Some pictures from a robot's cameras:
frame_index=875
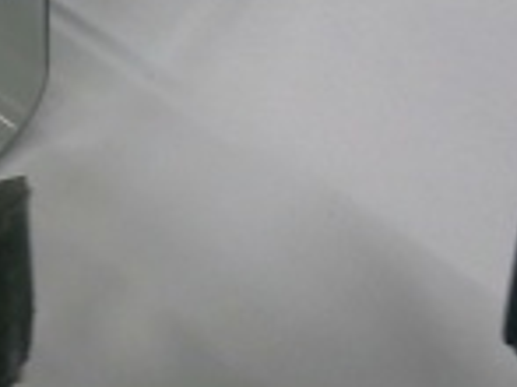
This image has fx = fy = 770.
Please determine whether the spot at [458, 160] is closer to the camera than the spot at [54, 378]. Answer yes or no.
no
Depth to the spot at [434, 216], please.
16.6 cm
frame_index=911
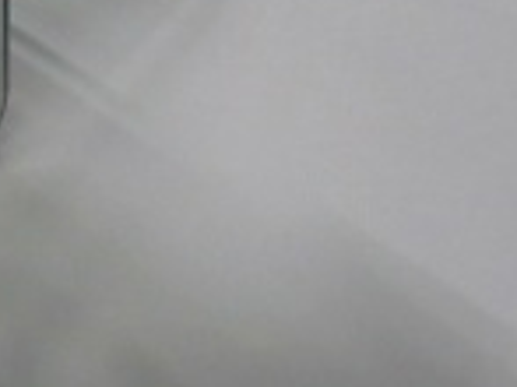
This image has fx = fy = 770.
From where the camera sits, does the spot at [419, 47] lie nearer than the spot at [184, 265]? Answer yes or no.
no
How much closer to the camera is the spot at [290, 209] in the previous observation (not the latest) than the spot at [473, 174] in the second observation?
2.7 cm
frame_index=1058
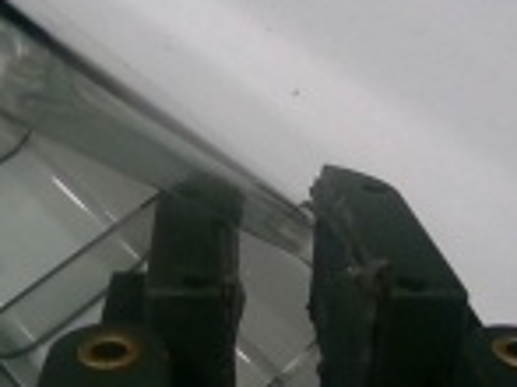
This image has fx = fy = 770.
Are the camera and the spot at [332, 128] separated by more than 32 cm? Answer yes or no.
no
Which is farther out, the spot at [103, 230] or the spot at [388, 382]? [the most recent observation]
the spot at [103, 230]
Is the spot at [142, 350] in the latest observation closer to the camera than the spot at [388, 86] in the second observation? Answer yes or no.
yes
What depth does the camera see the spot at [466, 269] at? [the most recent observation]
22.0 cm
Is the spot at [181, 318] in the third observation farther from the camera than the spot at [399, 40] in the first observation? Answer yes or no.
no
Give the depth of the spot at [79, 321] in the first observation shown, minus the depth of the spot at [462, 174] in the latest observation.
-10.6 cm
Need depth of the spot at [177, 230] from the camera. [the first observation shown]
15.1 cm
